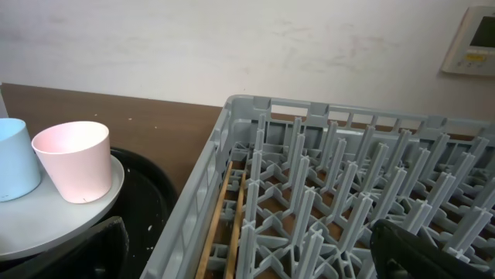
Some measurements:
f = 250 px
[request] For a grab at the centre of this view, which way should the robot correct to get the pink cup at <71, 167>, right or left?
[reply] Left.
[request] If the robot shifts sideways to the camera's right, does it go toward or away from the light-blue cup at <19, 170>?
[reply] Away from.
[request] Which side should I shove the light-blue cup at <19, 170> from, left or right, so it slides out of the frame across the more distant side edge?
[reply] Left.
